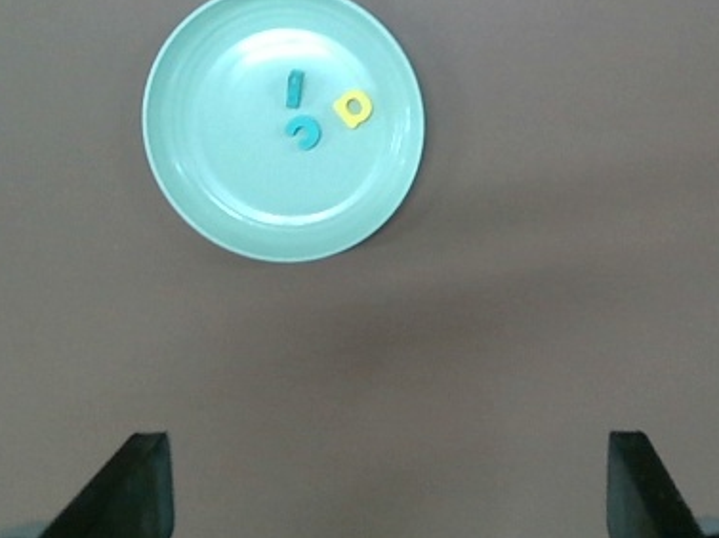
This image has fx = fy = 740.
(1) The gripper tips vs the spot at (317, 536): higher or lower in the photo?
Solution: The gripper tips are higher in the photo.
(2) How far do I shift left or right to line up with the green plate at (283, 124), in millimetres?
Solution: It's 104 millimetres left.
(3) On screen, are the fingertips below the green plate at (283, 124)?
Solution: Yes.
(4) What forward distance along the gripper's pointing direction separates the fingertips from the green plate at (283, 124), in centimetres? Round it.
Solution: About 38 centimetres along the axis.
